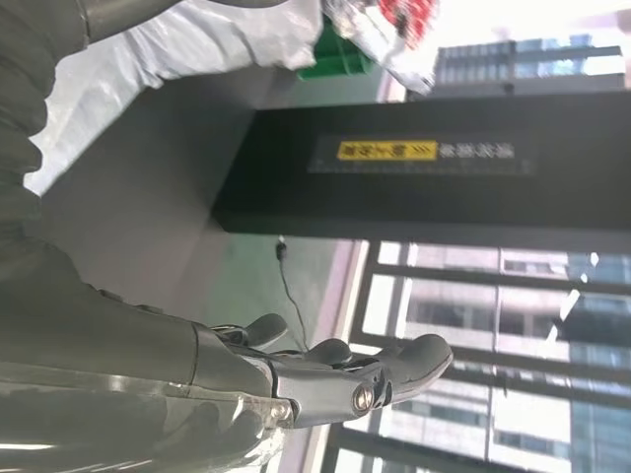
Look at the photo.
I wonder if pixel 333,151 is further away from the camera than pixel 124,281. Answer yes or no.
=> yes
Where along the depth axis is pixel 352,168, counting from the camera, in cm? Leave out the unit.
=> 33.1
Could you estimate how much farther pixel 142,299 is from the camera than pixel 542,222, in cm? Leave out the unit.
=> 5.1
